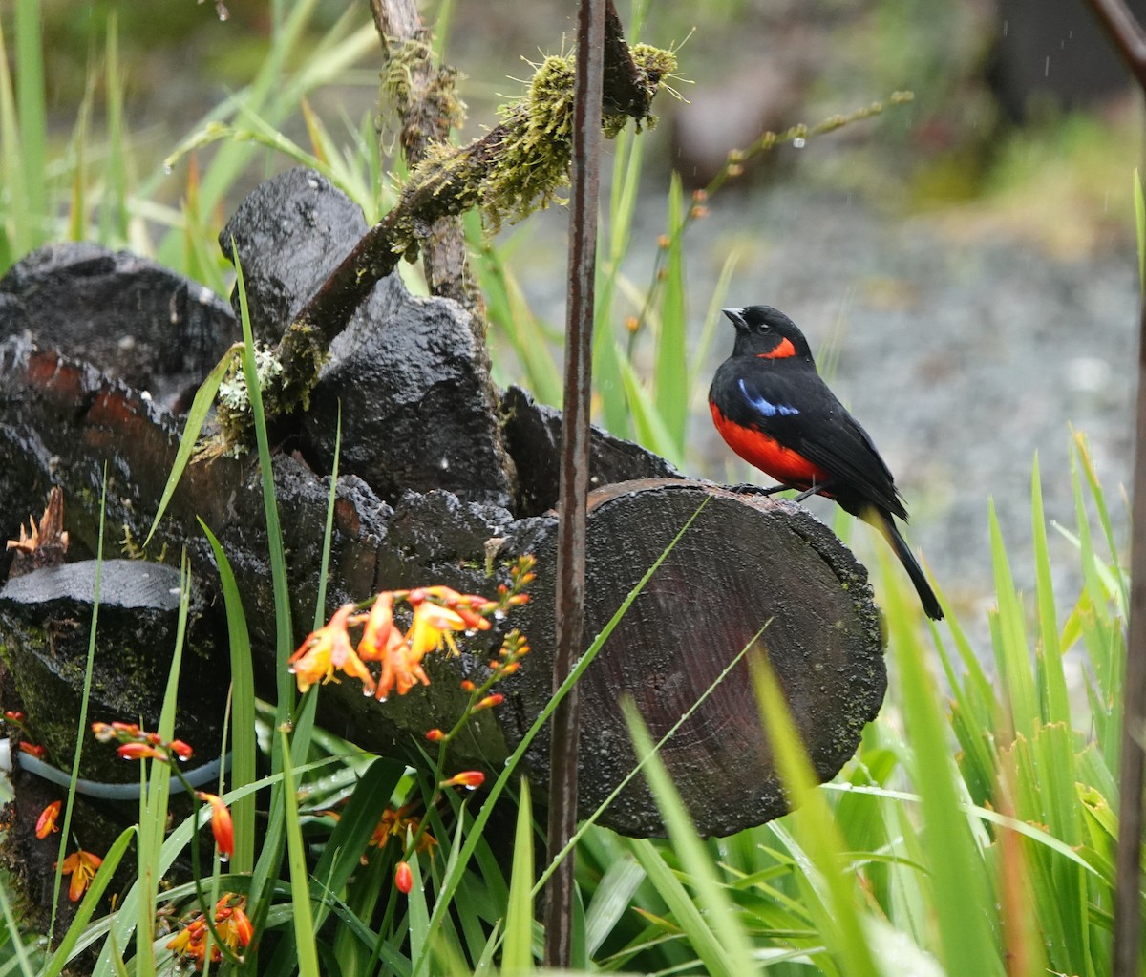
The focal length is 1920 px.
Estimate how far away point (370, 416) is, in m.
0.810
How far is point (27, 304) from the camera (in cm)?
100.9
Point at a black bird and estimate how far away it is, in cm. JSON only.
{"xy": [804, 429], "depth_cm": 90.5}
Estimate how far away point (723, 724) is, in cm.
71.6
